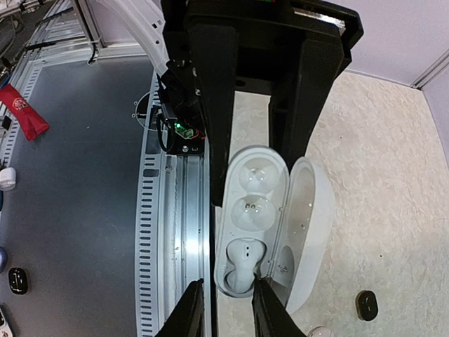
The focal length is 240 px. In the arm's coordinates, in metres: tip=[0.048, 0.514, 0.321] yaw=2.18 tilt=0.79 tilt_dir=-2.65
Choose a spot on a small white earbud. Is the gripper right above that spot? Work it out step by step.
Small white earbud: pixel (245, 252)
Where the gripper would land: (228, 291)
Gap right in the picture: about 0.006 m
Gap up in the picture: about 0.017 m
Picture right, in the arm's axes = (cos(yaw), sin(yaw)) = (cos(2.18), sin(2.18)) = (-0.572, 0.820)
Picture up, in the arm's axes = (-sin(yaw), cos(yaw)) = (-0.820, -0.572)
Move = gap right * picture right + gap up * picture up = 0.006 * (-0.572, 0.820) + 0.017 * (-0.820, -0.572) = (-0.017, -0.005) m
Target = tip + move = (0.048, 0.514) + (-0.017, -0.005) = (0.031, 0.509) m
Length of the move = sqrt((-0.017)^2 + (-0.005)^2) = 0.018 m
Lined up (within 0.02 m)? 0.018 < 0.02, so yes
